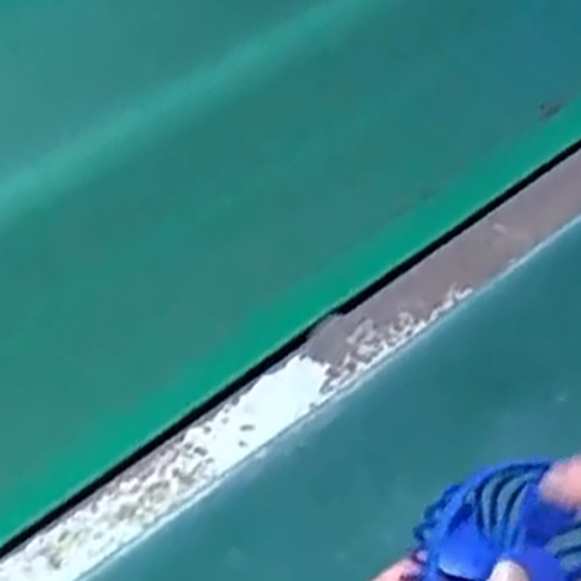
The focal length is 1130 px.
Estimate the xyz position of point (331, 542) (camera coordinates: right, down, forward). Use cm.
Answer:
(1.8, 11.4, 50.3)

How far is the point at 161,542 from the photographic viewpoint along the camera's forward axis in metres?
0.52

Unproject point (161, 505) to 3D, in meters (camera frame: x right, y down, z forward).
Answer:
(-0.061, 0.102, 0.537)

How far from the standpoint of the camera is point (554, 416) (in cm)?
54.3

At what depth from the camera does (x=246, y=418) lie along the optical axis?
1.842 ft

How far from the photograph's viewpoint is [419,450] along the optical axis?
1.731ft

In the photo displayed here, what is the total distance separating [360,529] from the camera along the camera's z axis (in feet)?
1.67

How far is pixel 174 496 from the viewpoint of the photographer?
1.770 ft

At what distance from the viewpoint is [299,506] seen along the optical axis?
515mm

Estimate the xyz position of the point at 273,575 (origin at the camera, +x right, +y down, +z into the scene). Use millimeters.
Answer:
(-8, 128, 500)

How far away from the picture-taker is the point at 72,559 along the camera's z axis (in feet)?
1.71

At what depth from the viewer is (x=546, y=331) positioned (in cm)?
56.4

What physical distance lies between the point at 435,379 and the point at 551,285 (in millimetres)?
88
